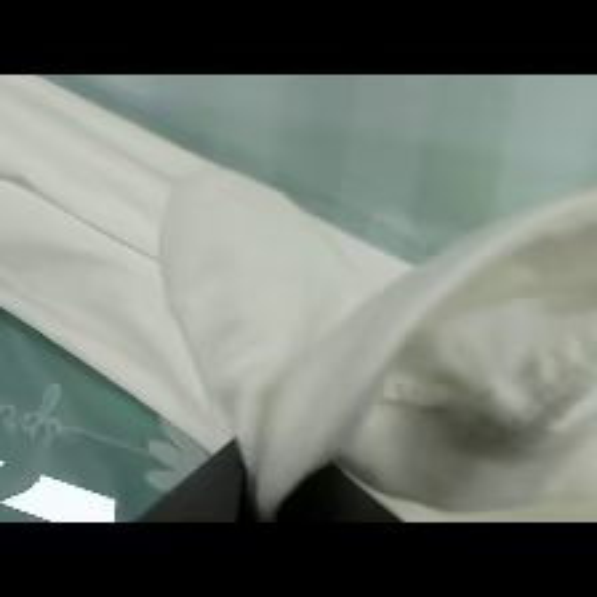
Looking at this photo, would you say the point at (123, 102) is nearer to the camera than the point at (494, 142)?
No.

